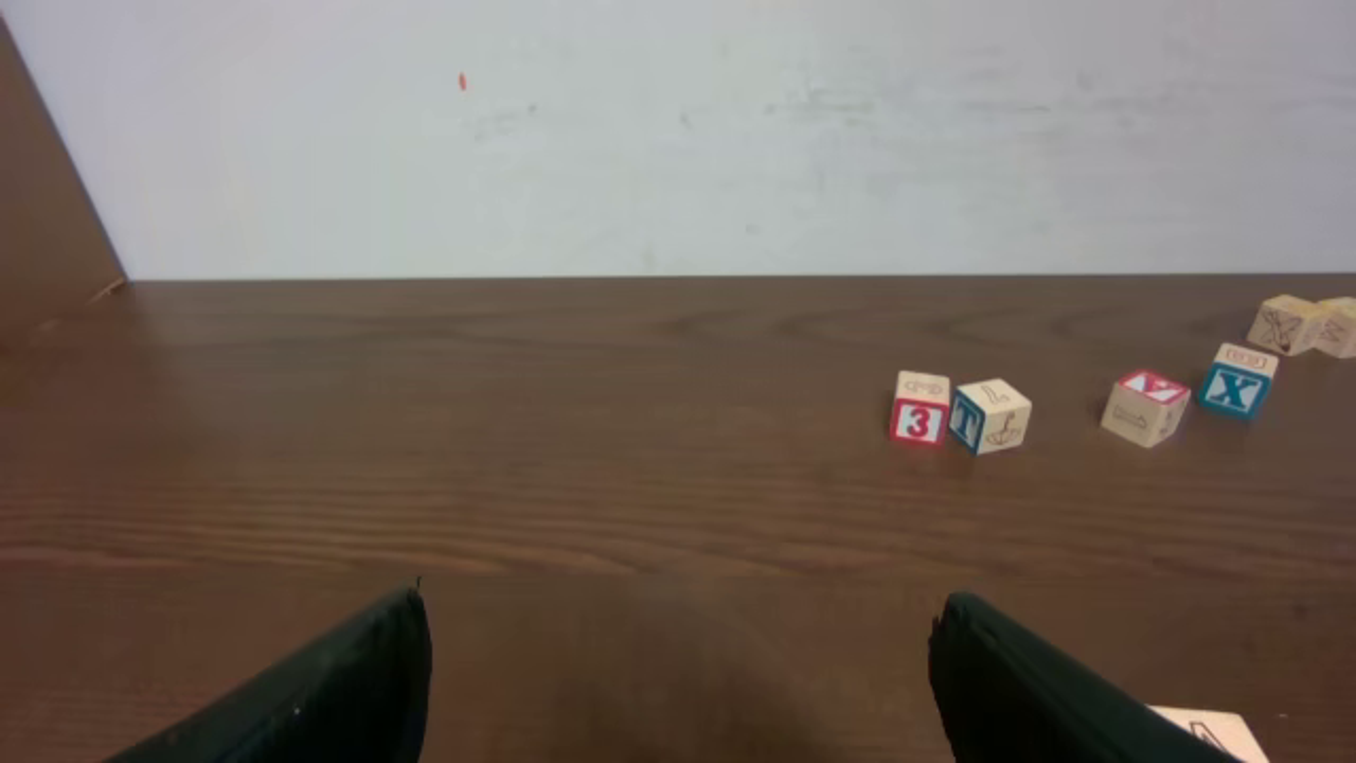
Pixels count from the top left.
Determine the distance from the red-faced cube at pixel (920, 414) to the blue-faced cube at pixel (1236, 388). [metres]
0.20 metres.
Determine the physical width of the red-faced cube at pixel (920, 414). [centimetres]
3 centimetres.
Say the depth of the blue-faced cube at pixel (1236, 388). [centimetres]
41 centimetres.
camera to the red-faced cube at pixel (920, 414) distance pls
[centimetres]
39 centimetres.
